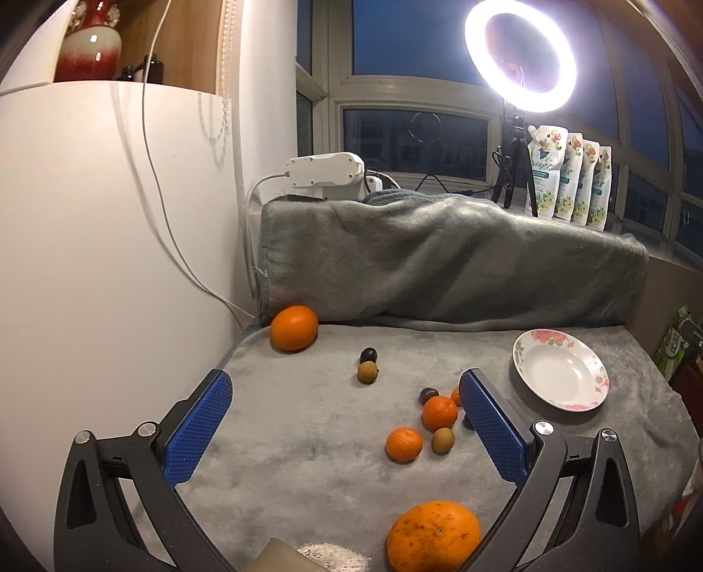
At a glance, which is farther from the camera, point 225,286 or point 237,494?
point 225,286

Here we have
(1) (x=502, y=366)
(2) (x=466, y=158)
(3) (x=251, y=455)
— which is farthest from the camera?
(2) (x=466, y=158)

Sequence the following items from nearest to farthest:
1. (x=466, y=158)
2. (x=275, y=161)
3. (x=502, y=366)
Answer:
(x=502, y=366) < (x=275, y=161) < (x=466, y=158)

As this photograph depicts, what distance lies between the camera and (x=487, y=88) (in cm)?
78.5

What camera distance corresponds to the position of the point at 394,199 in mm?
368

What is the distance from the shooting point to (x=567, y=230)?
33.9cm

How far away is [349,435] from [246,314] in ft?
0.911

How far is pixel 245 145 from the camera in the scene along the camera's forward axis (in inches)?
14.93

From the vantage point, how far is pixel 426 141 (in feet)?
3.301

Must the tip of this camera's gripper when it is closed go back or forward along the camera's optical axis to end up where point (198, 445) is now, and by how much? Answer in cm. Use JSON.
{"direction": "back", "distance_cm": 6.0}

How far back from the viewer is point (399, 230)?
1.203 feet

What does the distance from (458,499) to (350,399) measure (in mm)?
176

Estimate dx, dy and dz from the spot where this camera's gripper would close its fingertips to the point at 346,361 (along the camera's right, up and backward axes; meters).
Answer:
(0.001, -0.062, -0.243)

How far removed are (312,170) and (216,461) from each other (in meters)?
0.417

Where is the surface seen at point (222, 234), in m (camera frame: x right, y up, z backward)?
(-0.185, 0.087, -0.371)

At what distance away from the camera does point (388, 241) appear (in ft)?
1.242

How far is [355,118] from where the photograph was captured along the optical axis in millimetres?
984

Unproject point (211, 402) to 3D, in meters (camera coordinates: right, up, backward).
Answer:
(-0.049, -0.040, -0.084)

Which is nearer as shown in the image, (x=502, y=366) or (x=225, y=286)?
(x=502, y=366)

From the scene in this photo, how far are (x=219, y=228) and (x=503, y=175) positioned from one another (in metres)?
0.497

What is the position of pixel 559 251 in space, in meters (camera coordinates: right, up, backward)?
(0.363, 0.069, -0.349)

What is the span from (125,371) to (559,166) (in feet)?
2.672

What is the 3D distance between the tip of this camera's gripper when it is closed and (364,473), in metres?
0.167

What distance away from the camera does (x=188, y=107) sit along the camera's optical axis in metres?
0.233

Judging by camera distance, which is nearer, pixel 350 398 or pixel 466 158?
pixel 350 398

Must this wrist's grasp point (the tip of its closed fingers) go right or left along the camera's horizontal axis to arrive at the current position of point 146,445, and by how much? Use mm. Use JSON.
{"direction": "left", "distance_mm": 58}

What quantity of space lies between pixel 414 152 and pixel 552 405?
43.45 inches
